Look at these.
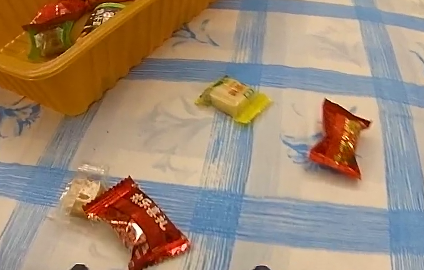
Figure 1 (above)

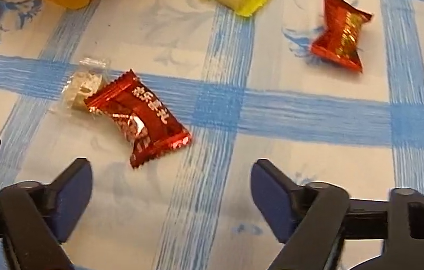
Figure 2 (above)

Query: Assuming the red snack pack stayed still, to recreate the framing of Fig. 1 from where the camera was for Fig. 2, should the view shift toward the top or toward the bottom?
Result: Toward the top
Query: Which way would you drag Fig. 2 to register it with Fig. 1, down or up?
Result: Down
